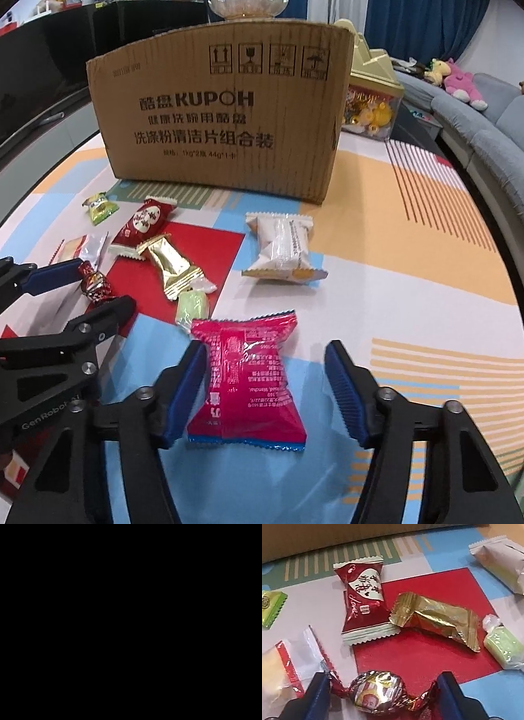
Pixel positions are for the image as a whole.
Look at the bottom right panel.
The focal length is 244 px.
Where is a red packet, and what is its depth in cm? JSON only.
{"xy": [363, 600], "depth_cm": 14.0}
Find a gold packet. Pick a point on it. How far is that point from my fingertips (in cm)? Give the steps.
Where the fingertips would meet: pixel (382, 678), depth ≈ 13.1 cm
Gold packet: pixel (437, 620), depth ≈ 13.4 cm
Forward = object depth − fingertip depth = 13.4 − 13.1 = 0.3 cm
Right of the fingertips ≈ 3.1 cm
Down from the fingertips ≈ -3.2 cm
Straight-line distance = √(forward² + right² + down²) = √(0.3² + 3.1² + (-3.2)²) = 4.5 cm
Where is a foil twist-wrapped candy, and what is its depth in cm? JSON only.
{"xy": [379, 693], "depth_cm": 10.6}
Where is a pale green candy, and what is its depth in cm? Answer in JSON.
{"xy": [504, 649], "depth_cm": 12.3}
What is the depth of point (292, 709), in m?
0.08
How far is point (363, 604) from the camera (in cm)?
13.8
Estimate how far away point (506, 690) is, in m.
0.12
